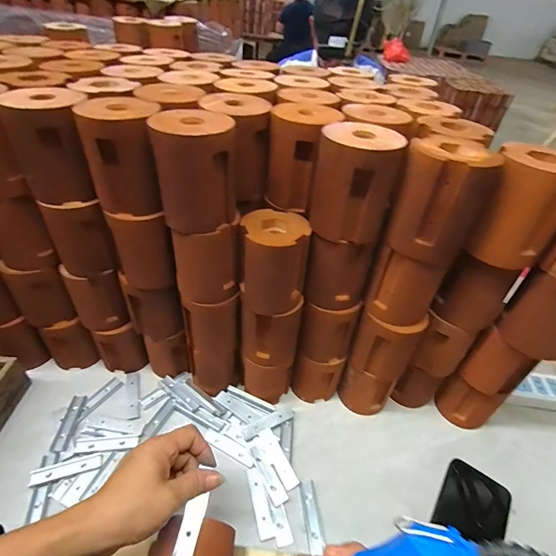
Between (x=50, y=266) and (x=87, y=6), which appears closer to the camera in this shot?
(x=50, y=266)

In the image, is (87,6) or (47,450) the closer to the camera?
(47,450)

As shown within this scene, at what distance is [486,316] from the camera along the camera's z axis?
0.414m

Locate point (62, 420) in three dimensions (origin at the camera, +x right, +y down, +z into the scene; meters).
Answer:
(-0.302, 0.200, 0.486)

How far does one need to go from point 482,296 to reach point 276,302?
23.1 cm

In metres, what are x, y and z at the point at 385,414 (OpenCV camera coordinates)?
(0.169, 0.214, 0.544)

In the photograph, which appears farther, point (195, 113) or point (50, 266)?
point (50, 266)

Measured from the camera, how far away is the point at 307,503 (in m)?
0.436

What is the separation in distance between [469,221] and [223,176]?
9.56 inches

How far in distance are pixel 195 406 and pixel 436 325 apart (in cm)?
35.5

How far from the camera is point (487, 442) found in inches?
20.31

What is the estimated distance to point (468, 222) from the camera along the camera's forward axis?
0.337m

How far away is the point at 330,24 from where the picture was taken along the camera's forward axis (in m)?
0.968

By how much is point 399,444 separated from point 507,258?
305mm

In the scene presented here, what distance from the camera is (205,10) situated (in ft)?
4.232

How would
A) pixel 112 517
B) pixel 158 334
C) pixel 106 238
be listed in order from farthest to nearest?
pixel 158 334, pixel 106 238, pixel 112 517

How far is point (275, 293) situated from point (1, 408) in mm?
416

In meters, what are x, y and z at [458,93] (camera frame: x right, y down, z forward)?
(1.212, -1.239, 2.338)

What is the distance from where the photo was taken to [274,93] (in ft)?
1.410

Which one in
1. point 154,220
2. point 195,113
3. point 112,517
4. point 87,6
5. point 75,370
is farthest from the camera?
point 87,6

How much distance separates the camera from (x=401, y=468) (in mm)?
469

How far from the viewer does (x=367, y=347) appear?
0.450 metres

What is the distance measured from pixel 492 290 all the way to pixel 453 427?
0.256 metres
